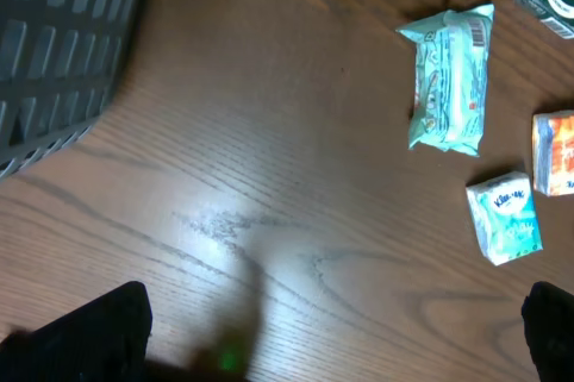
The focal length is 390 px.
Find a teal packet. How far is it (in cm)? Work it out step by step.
Position in the image: (448, 36)
Edges: (434, 147), (446, 10)
Size in the image = sqrt((446 - 434)^2 + (147 - 10)^2) = 138 px
Real size ≈ 10.9 cm
Distance from the camera = focal length * real size / size in the image = 390 * 10.9 / 138 = 30.8 cm
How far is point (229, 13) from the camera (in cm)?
31.7
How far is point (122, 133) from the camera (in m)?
0.33
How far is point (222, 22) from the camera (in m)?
0.32
